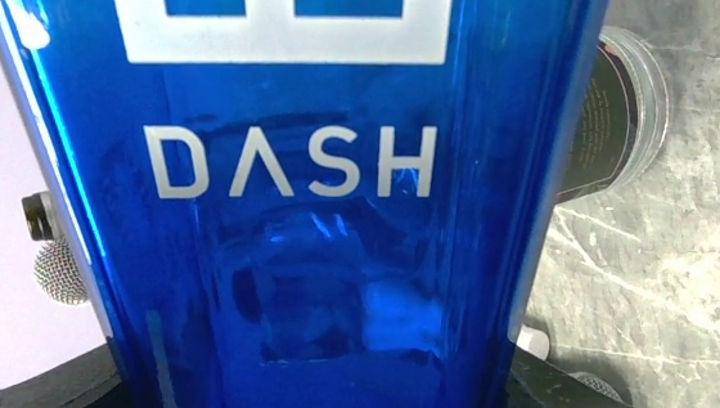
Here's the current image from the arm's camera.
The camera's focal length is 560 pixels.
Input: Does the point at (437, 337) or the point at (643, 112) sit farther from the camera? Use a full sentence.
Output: Of the point at (437, 337) and the point at (643, 112), the more distant from the viewpoint is the point at (643, 112).
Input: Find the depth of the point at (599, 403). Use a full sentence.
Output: From where the picture was taken, the point at (599, 403) is about 3.2 inches away.
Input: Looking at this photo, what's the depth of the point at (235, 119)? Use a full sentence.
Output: In camera coordinates, the point at (235, 119) has a depth of 2.9 inches.
